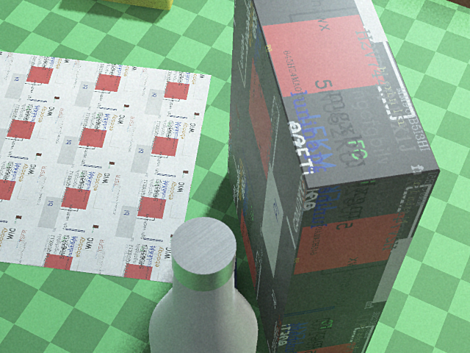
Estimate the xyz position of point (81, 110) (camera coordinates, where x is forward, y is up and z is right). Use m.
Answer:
(0.713, 0.057, -0.133)

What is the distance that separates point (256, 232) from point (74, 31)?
1.014ft

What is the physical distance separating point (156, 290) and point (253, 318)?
18.1 cm

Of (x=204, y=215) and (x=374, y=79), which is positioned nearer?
(x=374, y=79)

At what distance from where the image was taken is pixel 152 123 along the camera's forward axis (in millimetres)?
707

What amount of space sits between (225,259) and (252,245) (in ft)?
0.735

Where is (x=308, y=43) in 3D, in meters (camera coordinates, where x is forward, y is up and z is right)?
(0.446, 0.072, 0.040)

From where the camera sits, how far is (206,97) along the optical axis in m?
0.725

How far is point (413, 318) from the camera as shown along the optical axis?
2.005 ft

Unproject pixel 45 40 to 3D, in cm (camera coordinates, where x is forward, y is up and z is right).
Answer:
(75.9, 12.5, -17.4)

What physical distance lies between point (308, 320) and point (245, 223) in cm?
11.7

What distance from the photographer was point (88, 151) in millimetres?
688

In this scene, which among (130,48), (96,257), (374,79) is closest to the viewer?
(374,79)

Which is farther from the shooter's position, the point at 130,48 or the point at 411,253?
the point at 130,48

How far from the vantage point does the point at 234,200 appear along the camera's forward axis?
0.661 metres

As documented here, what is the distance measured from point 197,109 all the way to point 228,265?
360 mm

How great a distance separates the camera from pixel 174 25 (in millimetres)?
774

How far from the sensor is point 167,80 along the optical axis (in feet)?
2.412

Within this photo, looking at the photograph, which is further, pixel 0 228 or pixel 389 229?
pixel 0 228

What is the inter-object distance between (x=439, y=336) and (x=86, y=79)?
37.1cm

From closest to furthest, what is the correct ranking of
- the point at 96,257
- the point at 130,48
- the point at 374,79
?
the point at 374,79 < the point at 96,257 < the point at 130,48

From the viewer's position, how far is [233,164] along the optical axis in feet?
2.097

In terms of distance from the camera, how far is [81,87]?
72.7 cm
